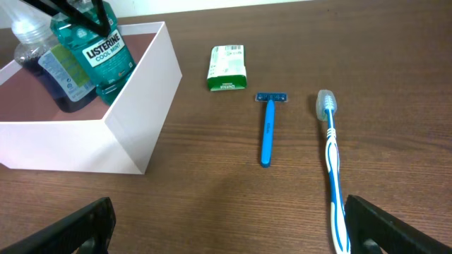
Operator: Moving the blue-and-white toothbrush @ (x=327, y=105) the greatest distance sideways to touch a side border, which border, right or left, would it touch?
Robot: left
Operator: Which side of the mouthwash bottle @ (x=102, y=55) do I nudge, right or left, so it ends up farther from the middle of the image?
Robot: right
Operator: To nest the mouthwash bottle @ (x=102, y=55) onto the blue-and-white toothbrush @ (x=327, y=105), which horizontal direction must the mouthwash bottle @ (x=102, y=55) move as the camera sees it: left or right?
Robot: right
